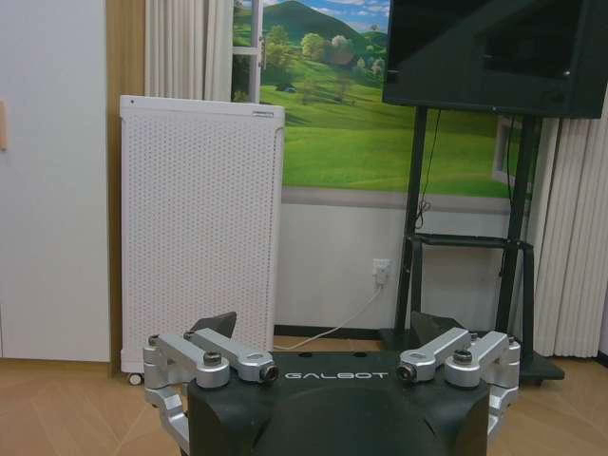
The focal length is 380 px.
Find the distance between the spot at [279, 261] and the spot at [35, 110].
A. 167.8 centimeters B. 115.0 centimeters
B.
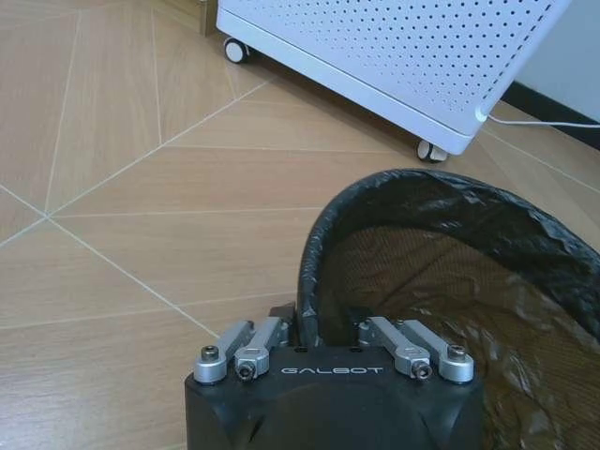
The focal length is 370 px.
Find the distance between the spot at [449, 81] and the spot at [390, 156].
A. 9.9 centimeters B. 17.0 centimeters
B.
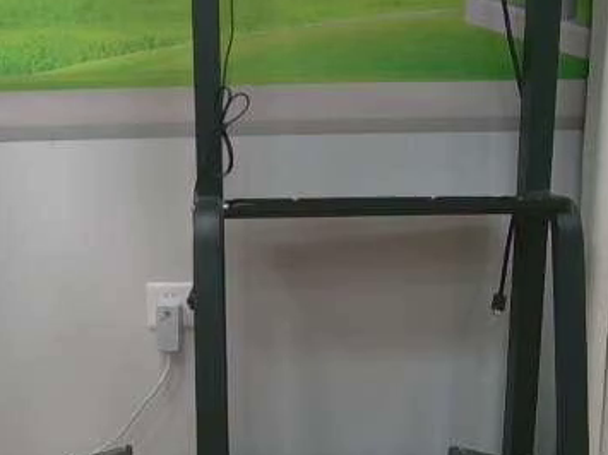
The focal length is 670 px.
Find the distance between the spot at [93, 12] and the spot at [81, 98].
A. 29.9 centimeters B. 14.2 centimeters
B.
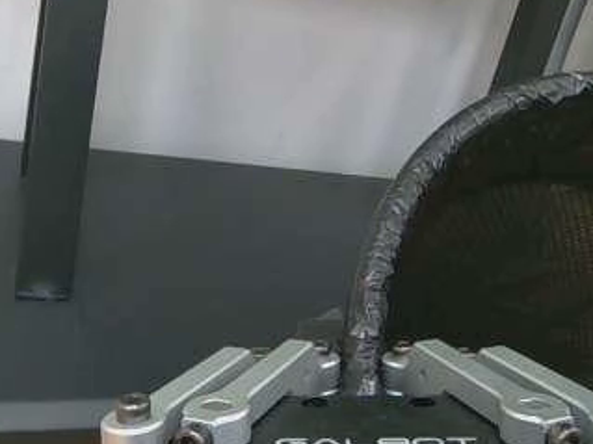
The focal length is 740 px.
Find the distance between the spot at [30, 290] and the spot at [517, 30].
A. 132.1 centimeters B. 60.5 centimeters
B.
